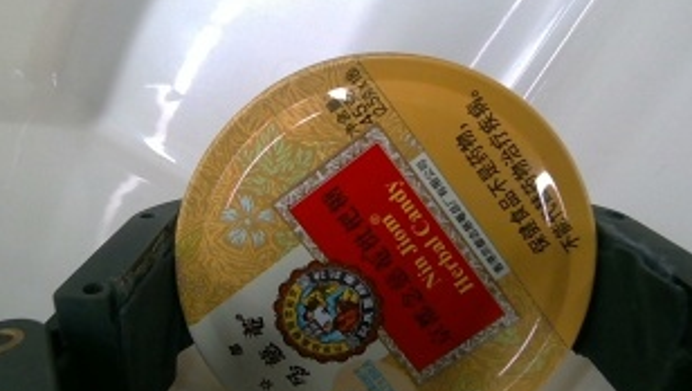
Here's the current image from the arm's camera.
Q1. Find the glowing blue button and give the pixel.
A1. The camera can't see the glowing blue button from here.

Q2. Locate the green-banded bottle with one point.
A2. This photo doesn't show any green-banded bottle.

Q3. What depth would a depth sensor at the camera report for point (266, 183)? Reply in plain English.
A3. 2.6 in, roughly.

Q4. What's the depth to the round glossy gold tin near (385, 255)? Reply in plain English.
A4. 2.7 in from the camera.

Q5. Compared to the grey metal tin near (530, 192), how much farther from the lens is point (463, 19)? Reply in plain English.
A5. I don't see the grey metal tin anywhere in the frame.

